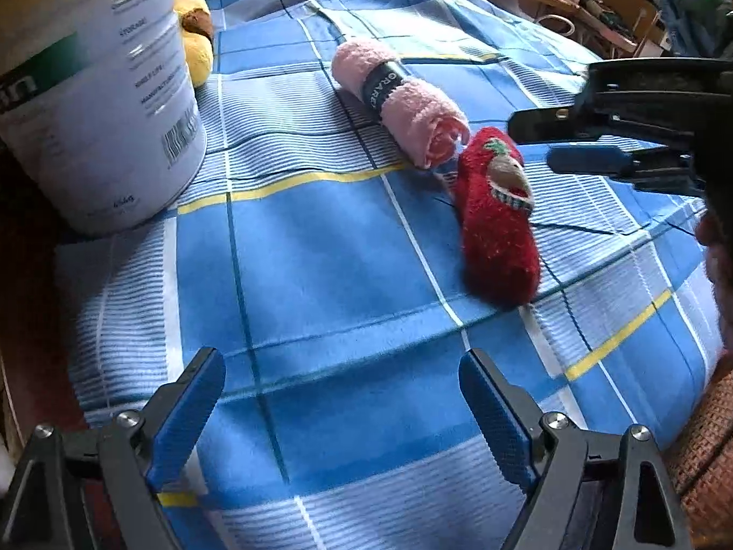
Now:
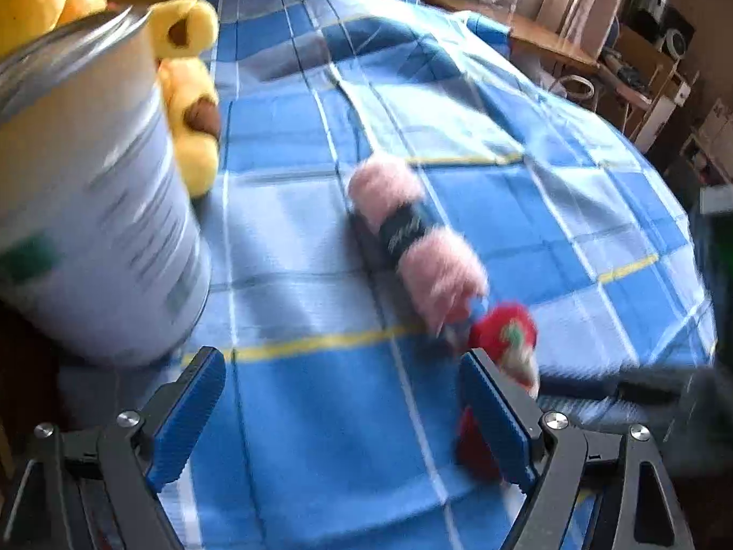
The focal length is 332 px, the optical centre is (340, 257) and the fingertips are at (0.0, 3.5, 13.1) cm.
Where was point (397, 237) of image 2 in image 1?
[377, 90]
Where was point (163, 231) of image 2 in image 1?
[168, 68]
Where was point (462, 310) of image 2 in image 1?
[446, 141]
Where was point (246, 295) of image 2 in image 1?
[240, 151]
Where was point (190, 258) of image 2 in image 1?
[188, 111]
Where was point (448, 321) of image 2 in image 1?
[433, 154]
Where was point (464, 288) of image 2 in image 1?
[443, 120]
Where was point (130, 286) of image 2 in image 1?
[136, 104]
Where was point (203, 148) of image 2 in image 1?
[200, 42]
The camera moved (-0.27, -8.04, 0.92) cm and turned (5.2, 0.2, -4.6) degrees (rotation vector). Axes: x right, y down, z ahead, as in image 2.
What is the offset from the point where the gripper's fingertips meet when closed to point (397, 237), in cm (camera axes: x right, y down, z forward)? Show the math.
Match in image 1: (377, 90)
Lens distortion: too large to triangulate
Depth by eye ≈ 20.5 cm
Right of the camera = (x - centre x) * depth / focal length = (397 - 340) * 20.5 / 332 = 3.5 cm
Down from the camera = (y - centre y) * depth / focal length = (237 - 257) * 20.5 / 332 = -1.2 cm
From the fingertips = (right, down, depth) - fingertips = (3.5, -1.2, 20.5) - (0.0, 3.5, 13.1) = (3.5, -4.7, 7.4) cm
Between the fingers? no
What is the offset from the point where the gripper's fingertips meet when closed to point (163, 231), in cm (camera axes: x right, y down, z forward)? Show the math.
Match in image 1: (168, 68)
Lens distortion: too large to triangulate
Depth by eye ≈ 13.2 cm
Right of the camera ≈ -7.9 cm
Down from the camera ≈ -1.2 cm
From the fingertips = (right, down, depth) - fingertips = (-7.9, -1.2, 13.2) - (0.0, 3.5, 13.1) = (-7.9, -4.7, 0.1) cm
Between the fingers? no
